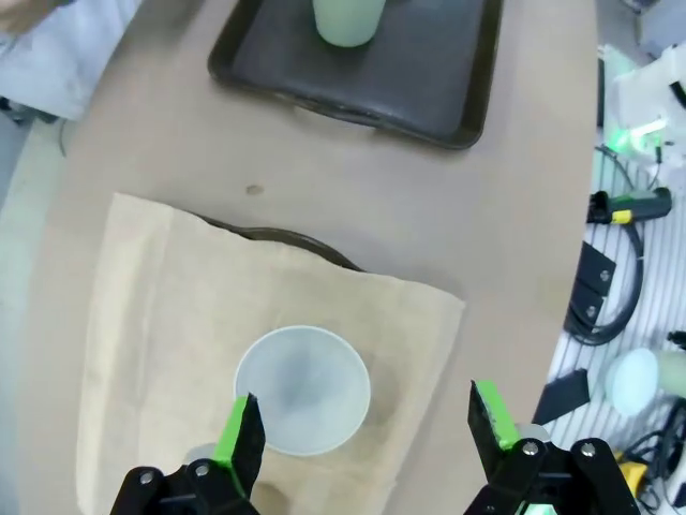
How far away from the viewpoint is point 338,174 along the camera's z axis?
37.4cm

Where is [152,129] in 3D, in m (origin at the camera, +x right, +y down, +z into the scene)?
(-0.202, -0.143, 0.366)

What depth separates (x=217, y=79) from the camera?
1.219ft

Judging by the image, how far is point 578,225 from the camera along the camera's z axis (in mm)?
386

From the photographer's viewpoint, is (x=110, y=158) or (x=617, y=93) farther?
(x=617, y=93)

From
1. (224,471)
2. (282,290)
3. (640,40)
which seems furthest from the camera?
(640,40)

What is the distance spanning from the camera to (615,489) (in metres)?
0.065

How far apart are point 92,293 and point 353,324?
27.7cm

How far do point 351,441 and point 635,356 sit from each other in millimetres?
478

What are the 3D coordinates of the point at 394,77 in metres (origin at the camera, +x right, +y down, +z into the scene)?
(0.056, -0.195, 0.377)

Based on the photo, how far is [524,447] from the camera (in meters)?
0.090

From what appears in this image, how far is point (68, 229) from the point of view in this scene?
0.357m

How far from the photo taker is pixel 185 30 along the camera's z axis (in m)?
0.372

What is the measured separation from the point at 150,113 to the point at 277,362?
0.293 meters

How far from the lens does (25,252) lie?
1.195m

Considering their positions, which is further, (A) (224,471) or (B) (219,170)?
(B) (219,170)

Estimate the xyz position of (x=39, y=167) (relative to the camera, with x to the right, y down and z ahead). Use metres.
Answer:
(-1.228, -0.385, 1.206)

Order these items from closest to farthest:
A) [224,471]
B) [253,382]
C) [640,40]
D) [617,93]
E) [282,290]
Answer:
1. [224,471]
2. [253,382]
3. [282,290]
4. [617,93]
5. [640,40]

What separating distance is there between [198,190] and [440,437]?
13.86 inches

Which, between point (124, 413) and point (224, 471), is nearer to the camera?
point (224, 471)

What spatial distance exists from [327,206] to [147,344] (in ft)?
0.736

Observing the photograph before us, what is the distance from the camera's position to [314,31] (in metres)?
0.375

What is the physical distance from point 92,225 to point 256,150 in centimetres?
19.7
